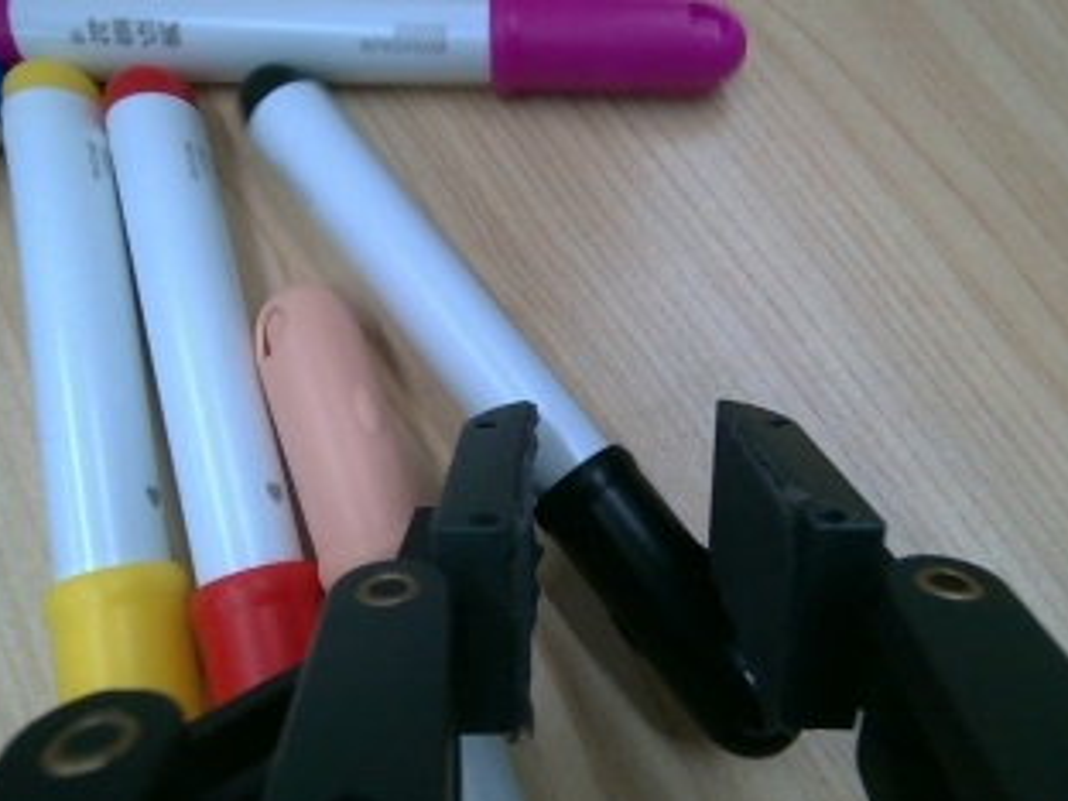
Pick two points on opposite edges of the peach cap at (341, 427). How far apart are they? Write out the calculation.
Physical size ~ 1.7 cm
Edges: (282, 445), (394, 411)
Apparent size = sqrt((394 - 282)**2 + (445 - 411)**2) = 117 px
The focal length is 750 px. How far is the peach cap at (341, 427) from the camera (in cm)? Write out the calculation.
Distance = focal length * physical size / apparent size = 750 * 1.7 / 117 = 10.9 cm
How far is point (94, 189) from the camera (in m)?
0.119
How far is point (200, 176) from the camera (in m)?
0.121
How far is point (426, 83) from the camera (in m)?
0.142
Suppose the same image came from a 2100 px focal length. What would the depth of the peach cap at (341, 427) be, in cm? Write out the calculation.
Distance = focal length * physical size / apparent size = 2100 * 1.7 / 117 = 30.5 cm
